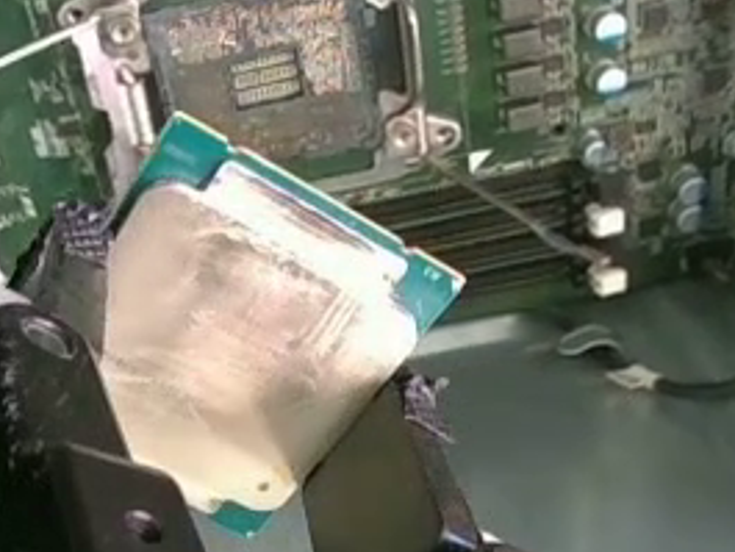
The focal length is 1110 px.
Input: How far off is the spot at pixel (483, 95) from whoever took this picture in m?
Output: about 0.329 m
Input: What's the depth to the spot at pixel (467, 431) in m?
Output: about 0.321 m
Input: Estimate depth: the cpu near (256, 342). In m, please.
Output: about 0.146 m
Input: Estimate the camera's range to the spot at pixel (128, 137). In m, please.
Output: about 0.310 m
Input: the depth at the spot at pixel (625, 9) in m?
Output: about 0.323 m
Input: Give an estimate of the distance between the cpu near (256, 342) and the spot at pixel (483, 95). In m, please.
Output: about 0.197 m
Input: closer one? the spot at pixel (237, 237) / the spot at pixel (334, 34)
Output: the spot at pixel (237, 237)
